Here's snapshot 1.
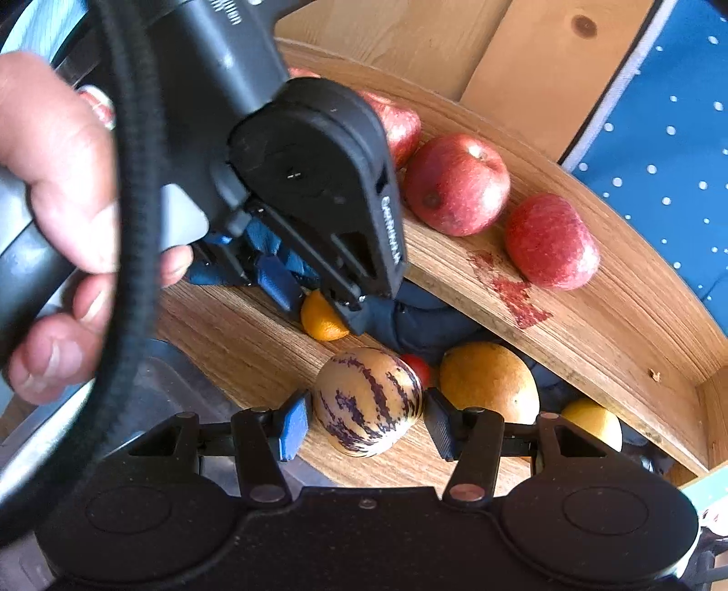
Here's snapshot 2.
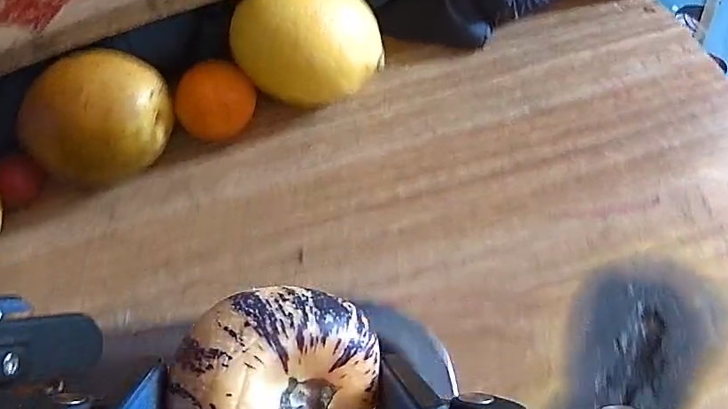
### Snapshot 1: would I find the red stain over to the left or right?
right

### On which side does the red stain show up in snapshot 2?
left

